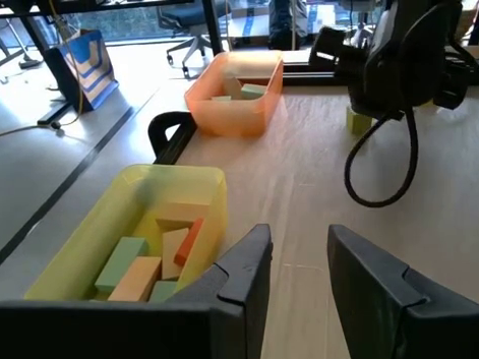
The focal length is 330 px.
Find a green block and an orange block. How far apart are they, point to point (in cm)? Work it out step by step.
Green block: at (130, 248), depth ≈ 35.4 cm
Orange block: at (132, 290), depth ≈ 30.2 cm
Gap across the image ≈ 3.6 cm
Depth gap = 35.4 - 30.2 = 5.2 cm
Total distance = sqrt(gap across the image^2 + depth gap^2) = sqrt(3.6^2 + 5.2^2) = 6.3 cm
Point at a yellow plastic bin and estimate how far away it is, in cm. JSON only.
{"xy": [148, 186], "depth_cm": 39.5}
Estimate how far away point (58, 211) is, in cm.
174.8
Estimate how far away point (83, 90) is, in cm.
244.9
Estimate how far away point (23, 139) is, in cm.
233.4
